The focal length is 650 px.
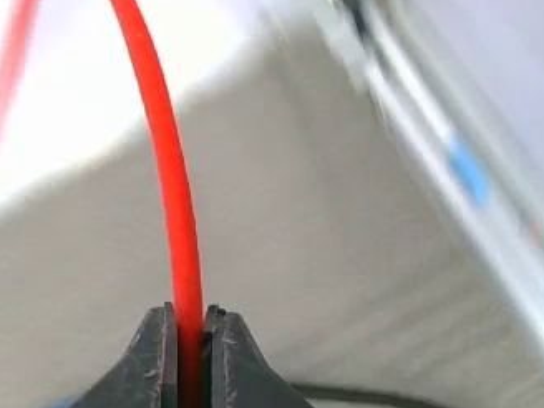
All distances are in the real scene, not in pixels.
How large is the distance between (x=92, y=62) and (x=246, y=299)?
15.0 centimetres

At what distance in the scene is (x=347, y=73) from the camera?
345 mm

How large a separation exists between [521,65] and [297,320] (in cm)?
14.7

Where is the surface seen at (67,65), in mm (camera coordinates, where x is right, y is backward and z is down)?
(-107, -335, -72)

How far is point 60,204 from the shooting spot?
1.128 ft

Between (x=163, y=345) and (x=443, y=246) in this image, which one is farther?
(x=443, y=246)

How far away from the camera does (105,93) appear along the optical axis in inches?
14.16

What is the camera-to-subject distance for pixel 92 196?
1.124 ft

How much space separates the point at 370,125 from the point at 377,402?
5.32 inches

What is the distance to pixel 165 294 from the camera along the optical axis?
321 mm

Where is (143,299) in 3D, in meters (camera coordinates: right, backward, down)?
(-0.065, -0.321, 0.048)

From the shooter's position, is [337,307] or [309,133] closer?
[337,307]

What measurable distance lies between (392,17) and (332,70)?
1.69 inches

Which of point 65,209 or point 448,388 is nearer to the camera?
point 448,388

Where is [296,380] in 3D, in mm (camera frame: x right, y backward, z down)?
(11, -301, 83)

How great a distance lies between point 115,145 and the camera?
0.350 m

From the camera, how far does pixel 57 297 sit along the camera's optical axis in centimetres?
32.6

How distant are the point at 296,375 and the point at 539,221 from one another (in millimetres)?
132

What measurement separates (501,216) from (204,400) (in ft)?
0.757

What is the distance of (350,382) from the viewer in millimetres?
297

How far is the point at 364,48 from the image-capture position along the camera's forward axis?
35.3 cm

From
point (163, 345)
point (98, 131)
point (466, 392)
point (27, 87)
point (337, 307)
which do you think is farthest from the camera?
point (98, 131)

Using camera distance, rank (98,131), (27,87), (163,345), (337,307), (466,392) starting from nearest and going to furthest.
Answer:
(163,345), (466,392), (337,307), (27,87), (98,131)
